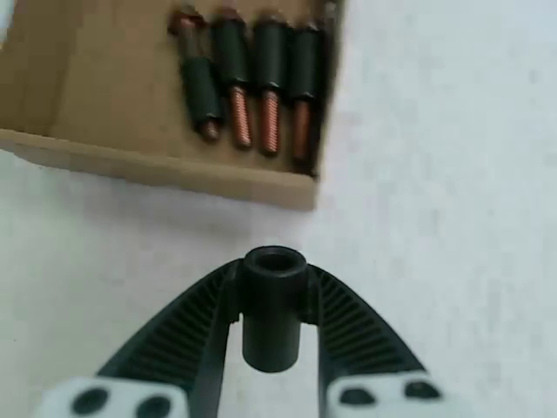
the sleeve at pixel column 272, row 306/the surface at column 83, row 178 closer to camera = sleeve at pixel column 272, row 306
